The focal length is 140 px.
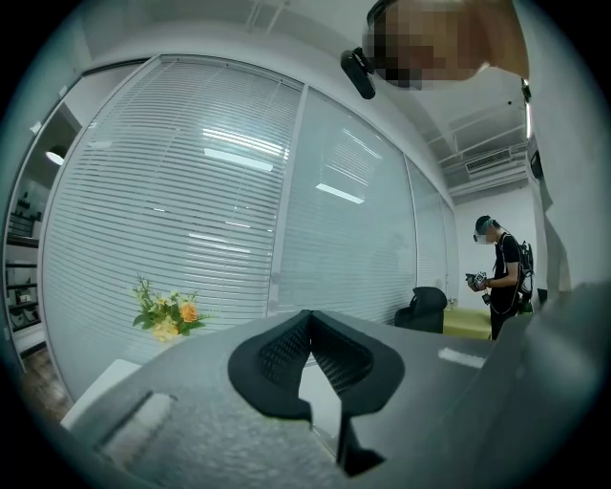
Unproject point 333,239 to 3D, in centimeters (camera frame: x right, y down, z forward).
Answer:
(11.8, -1.8, 63.2)

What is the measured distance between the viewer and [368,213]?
75.4cm

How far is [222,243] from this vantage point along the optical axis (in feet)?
1.459

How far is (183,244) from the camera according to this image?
38.4 cm

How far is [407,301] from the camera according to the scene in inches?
33.94

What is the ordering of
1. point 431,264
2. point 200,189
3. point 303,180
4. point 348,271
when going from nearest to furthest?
point 200,189
point 303,180
point 348,271
point 431,264

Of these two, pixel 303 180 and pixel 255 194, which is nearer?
pixel 255 194

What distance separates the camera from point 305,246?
57.0cm

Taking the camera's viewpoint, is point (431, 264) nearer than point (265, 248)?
No

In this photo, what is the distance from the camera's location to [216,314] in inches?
15.95

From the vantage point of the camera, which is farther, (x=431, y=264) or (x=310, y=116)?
(x=431, y=264)

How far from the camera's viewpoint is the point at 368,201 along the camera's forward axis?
772mm

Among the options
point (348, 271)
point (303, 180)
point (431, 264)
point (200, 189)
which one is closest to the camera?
point (200, 189)

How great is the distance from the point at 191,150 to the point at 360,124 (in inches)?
43.77

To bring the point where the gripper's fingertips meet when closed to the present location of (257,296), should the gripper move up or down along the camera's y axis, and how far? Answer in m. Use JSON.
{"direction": "down", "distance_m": 0.134}

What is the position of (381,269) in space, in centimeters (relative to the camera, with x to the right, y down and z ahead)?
(42.0, 15.1, 75.7)

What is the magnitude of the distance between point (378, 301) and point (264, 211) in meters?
0.738

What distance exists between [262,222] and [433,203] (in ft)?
6.292

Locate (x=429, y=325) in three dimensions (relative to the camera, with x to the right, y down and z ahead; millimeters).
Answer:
(696, 469, 610)

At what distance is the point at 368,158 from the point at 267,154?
26.76 inches

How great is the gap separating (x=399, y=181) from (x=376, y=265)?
748mm

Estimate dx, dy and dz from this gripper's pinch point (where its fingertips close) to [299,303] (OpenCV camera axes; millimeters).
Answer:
(-38, 179, 422)

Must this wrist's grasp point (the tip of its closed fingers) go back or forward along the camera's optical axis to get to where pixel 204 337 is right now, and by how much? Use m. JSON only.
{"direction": "back", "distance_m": 0.045}

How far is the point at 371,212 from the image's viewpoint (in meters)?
0.772

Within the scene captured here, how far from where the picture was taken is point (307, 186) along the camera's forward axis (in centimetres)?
60.5

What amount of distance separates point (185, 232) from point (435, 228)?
202.7cm

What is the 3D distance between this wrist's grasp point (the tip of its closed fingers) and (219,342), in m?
0.074
